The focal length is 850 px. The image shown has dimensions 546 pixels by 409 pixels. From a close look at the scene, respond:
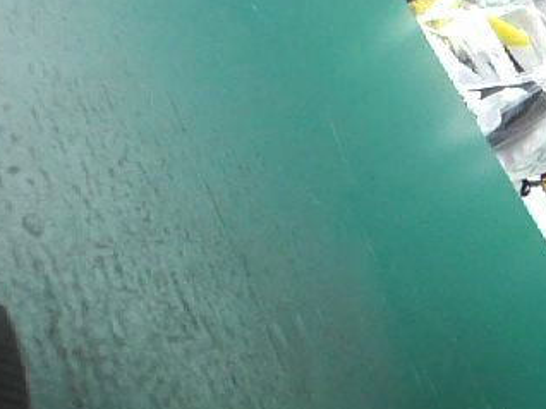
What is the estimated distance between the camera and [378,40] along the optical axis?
0.755 meters

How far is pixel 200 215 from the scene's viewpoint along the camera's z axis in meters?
0.419

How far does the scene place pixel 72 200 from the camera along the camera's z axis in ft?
1.176

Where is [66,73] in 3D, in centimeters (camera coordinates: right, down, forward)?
(-9.5, -6.1, 39.4)

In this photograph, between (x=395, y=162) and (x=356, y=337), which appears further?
(x=395, y=162)

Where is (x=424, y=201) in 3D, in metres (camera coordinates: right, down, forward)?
(0.117, -0.002, 0.651)

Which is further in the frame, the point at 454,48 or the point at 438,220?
the point at 454,48

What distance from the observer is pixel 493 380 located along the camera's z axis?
0.586 m

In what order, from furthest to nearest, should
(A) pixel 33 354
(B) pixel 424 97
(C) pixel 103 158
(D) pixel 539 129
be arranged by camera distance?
(D) pixel 539 129, (B) pixel 424 97, (C) pixel 103 158, (A) pixel 33 354

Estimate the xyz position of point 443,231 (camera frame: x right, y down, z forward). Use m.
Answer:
(0.132, 0.021, 0.651)

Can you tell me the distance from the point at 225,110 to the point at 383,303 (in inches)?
5.99

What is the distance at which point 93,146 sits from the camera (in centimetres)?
38.4

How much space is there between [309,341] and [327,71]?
25.5 centimetres

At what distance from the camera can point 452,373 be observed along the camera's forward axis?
0.545m

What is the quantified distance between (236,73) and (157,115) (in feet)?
0.325

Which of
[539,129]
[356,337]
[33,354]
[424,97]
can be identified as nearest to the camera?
[33,354]

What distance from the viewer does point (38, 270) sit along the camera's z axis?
0.328m

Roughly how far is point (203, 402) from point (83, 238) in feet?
0.274

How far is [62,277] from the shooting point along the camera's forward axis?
335 mm

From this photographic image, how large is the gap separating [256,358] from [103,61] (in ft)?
0.530

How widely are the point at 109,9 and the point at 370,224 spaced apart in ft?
0.724

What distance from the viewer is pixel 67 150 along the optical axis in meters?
0.370

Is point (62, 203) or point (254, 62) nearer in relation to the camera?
point (62, 203)
